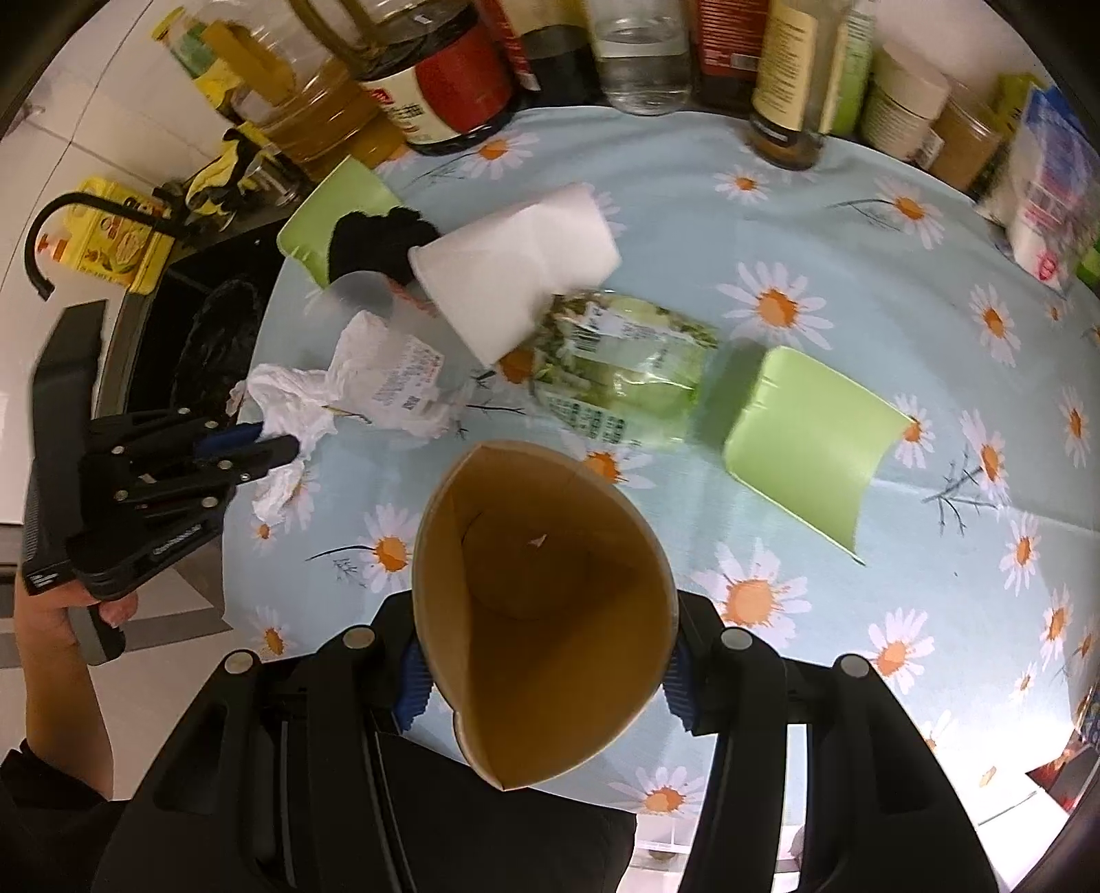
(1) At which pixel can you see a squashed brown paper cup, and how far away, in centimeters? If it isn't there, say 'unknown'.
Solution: 542,605, 12 cm
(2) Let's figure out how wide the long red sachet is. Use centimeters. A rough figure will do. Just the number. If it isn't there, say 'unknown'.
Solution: unknown
